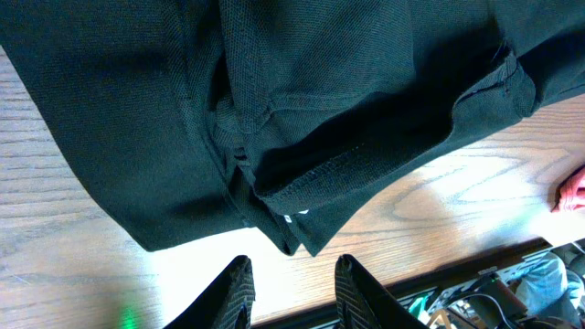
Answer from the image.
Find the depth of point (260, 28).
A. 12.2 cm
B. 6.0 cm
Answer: A. 12.2 cm
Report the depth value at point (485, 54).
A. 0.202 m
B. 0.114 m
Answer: A. 0.202 m
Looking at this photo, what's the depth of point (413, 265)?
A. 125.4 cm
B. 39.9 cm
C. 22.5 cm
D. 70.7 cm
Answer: B. 39.9 cm
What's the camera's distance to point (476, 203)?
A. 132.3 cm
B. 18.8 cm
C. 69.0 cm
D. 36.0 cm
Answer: D. 36.0 cm
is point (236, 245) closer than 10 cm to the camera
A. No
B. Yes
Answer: A. No
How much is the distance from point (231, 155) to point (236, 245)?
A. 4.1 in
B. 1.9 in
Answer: A. 4.1 in
